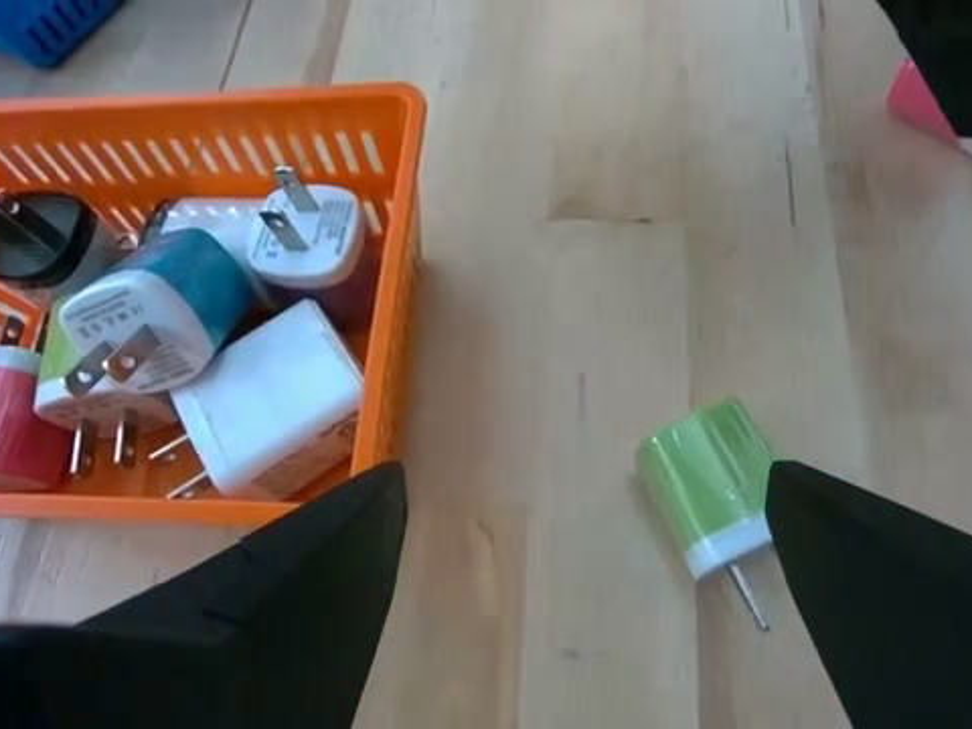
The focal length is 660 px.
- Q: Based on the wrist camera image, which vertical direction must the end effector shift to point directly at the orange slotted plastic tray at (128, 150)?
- I'd say up.
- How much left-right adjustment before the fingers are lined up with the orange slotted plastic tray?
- Close to 12.6 cm left.
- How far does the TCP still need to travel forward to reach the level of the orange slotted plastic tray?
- 9.9 cm forward.
